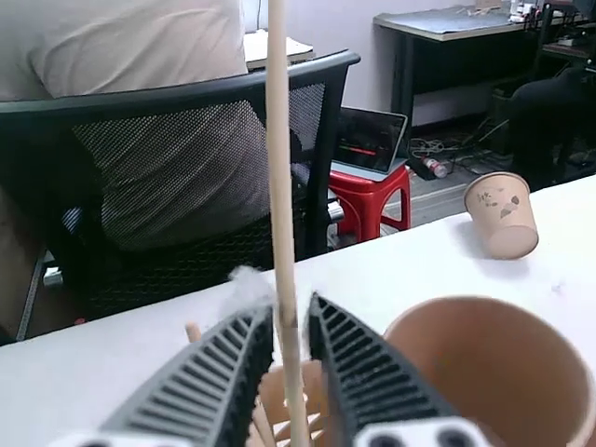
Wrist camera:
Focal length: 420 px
The z-distance from the camera to the chopstick located at (280, 186) is 14.7 cm.
The photo places the spot at (458, 197) at a depth of 196.4 cm.
Along the camera's viewing axis, the spot at (168, 105) is 49.6 cm out.
The range from the camera to the spot at (319, 176) is 68.6 cm.
From the camera's viewpoint, the farther of the spot at (168, 99) and the spot at (123, 275) is the spot at (123, 275).
A string stretched from the spot at (168, 99) to the chopstick located at (280, 186) would measure 40.0 cm.
From where the picture was taken, the spot at (148, 335) is about 43.1 cm away.
